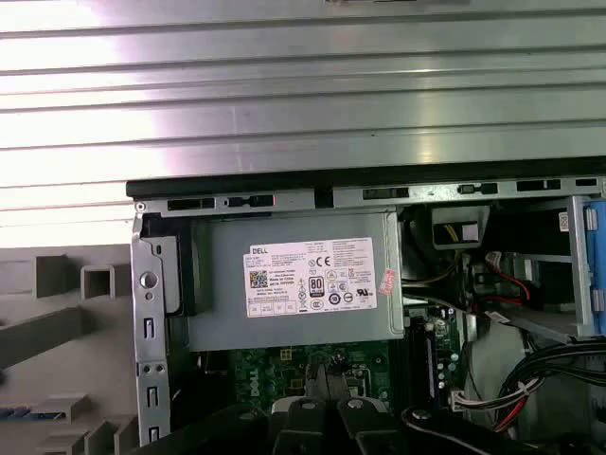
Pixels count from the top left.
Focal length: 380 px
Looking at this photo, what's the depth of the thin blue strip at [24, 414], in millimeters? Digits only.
346
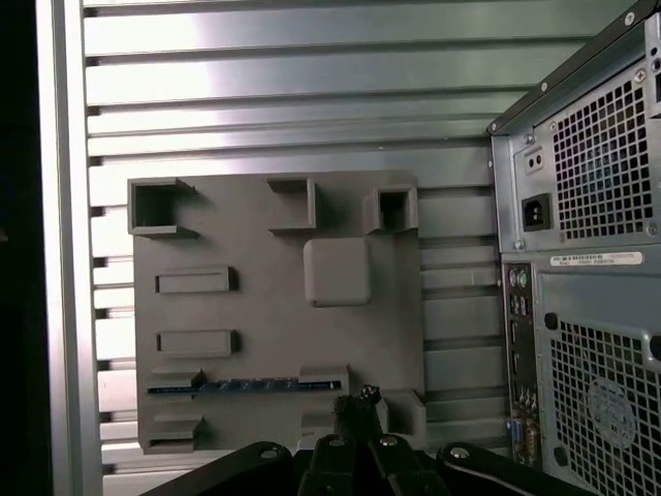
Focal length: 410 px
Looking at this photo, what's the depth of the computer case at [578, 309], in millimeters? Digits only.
221
